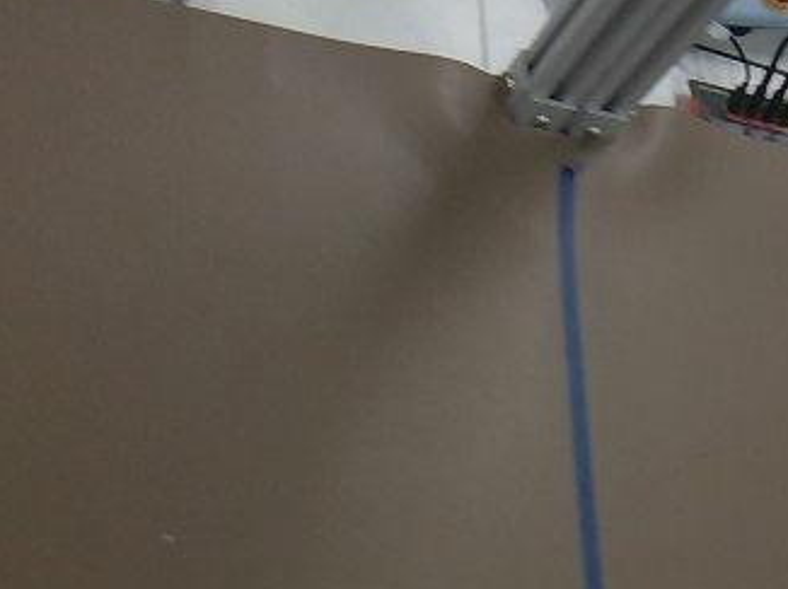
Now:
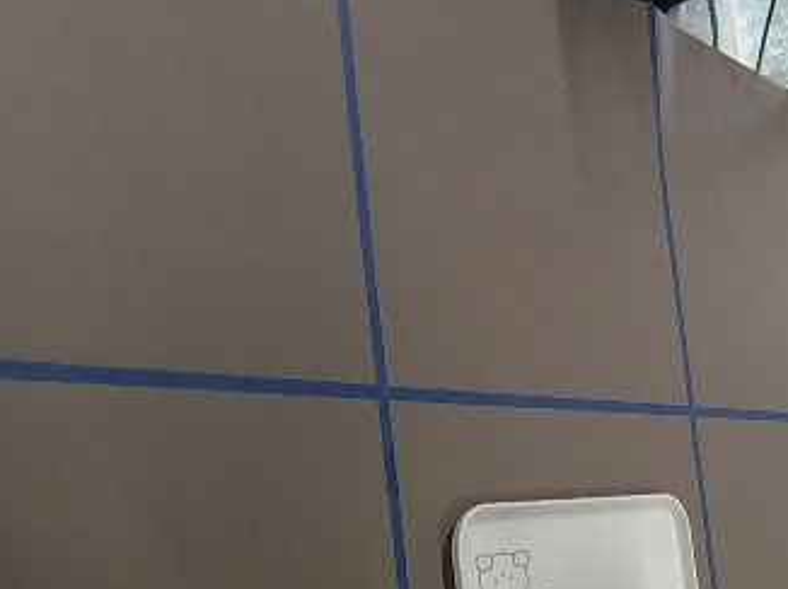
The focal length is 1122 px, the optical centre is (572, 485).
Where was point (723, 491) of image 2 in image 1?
out of view
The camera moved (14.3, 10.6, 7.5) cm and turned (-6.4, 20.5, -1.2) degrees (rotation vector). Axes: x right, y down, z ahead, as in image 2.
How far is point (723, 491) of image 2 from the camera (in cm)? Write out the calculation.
Match in image 1: out of view, so can't triangulate
Depth by eye: about 107.9 cm
